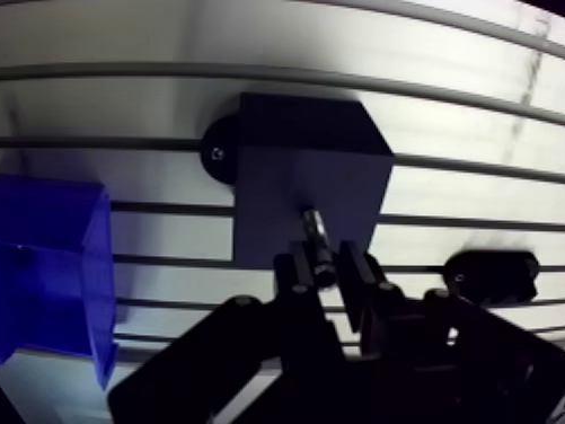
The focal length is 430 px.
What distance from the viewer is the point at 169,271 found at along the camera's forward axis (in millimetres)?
328

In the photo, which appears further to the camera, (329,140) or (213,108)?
(213,108)

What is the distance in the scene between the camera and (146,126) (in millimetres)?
255

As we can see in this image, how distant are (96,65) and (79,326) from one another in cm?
22.9

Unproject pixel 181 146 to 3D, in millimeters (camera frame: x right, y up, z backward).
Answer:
(-65, 43, -272)

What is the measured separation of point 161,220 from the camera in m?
0.30

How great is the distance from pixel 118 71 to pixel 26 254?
171 millimetres

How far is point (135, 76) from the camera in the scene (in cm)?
23.6

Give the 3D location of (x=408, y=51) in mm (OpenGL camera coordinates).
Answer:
(77, 96, -240)

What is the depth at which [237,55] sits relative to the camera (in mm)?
234

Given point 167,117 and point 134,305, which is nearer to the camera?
point 167,117

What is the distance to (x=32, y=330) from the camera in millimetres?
327

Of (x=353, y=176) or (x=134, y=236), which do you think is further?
(x=134, y=236)

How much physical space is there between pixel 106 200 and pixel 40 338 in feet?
0.52

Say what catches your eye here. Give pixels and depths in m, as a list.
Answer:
- small black fixture [494, 273]: 0.335 m
- blue plastic bin [32, 243]: 0.212 m

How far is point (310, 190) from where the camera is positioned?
209mm

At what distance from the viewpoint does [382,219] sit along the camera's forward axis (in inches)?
12.52

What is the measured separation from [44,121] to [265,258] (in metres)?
0.17
